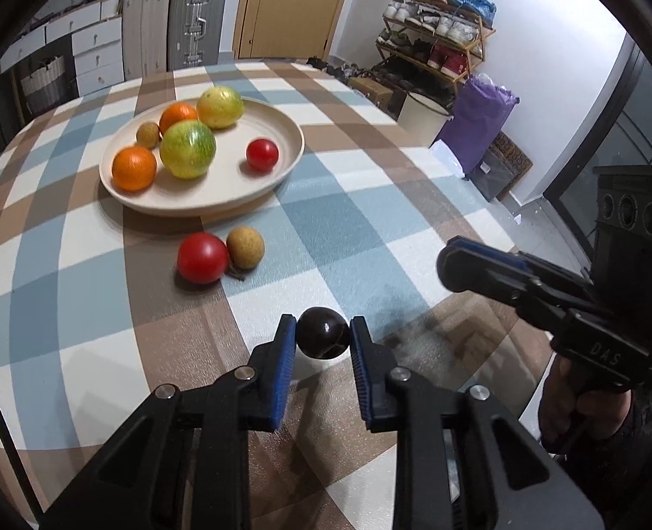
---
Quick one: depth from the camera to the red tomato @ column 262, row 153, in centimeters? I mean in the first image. 20.4 cm
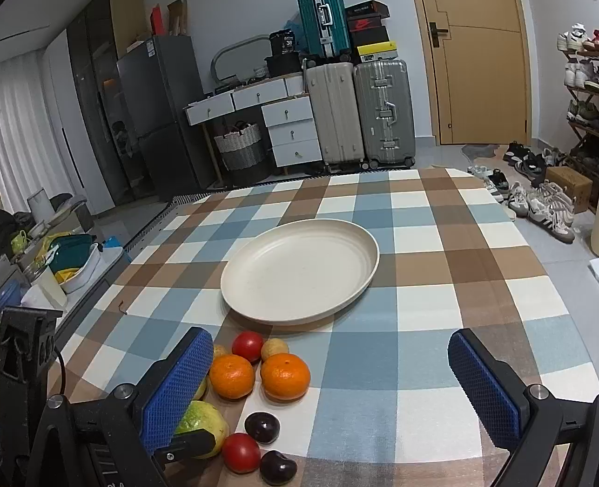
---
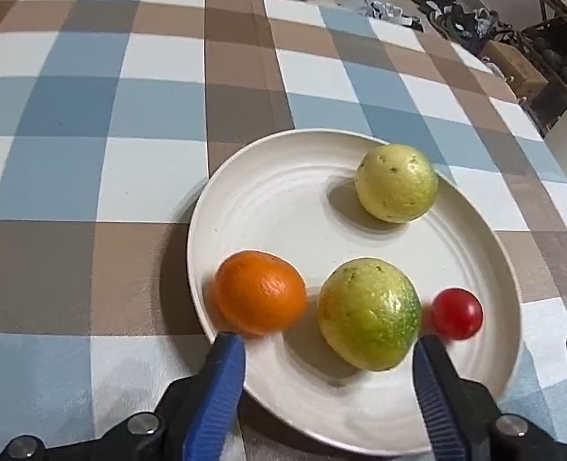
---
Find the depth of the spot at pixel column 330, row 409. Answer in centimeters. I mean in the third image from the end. 13.5 cm
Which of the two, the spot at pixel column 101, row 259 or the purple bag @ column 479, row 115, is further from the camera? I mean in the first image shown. the purple bag @ column 479, row 115
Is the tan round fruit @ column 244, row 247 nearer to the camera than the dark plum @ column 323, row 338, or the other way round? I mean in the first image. the dark plum
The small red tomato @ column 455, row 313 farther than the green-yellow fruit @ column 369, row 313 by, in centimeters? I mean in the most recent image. 4.1 cm
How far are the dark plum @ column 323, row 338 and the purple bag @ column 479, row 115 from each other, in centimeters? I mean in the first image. 137.0 cm
